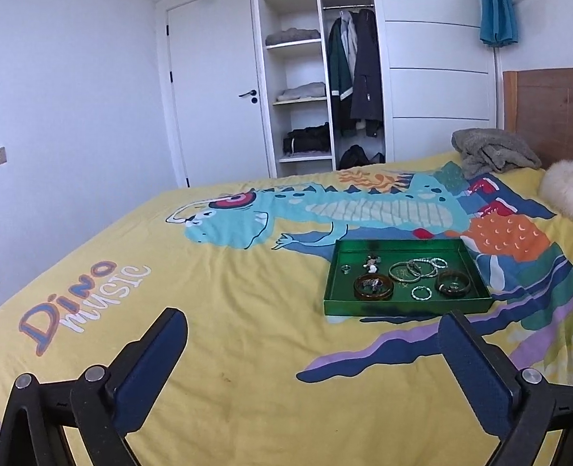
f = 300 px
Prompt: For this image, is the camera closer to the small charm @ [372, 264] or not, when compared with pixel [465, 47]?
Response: yes

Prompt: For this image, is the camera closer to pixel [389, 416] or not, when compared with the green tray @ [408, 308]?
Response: yes

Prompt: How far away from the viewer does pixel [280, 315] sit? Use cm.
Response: roughly 52.0 cm

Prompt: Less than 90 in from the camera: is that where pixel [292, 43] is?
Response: yes

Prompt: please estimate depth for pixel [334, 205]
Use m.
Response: roughly 0.957 m

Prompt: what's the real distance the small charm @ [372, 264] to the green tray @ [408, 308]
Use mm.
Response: roughly 148 mm

